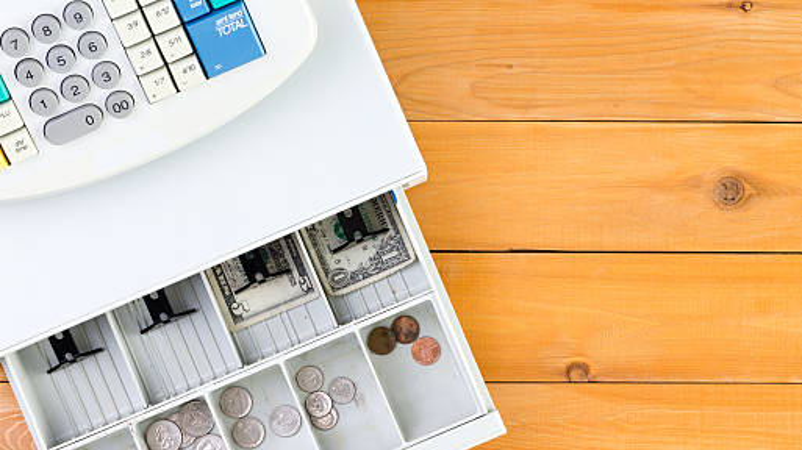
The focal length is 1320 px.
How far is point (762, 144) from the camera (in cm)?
100.0
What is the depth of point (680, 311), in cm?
100.5
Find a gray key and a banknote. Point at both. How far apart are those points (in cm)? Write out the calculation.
Gray key: pixel (74, 124), depth: about 76.9 cm
Banknote: pixel (358, 246), depth: about 87.9 cm
Gap in the image plane: about 16.9 cm
Depth gap = 87.9 - 76.9 = 11.0 cm
Straight-line distance = sqrt(gap in the image plane^2 + depth gap^2) = sqrt(16.9^2 + 11.0^2) = 20.2 cm
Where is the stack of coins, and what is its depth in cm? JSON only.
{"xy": [186, 442], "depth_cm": 89.6}
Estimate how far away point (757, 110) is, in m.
0.998
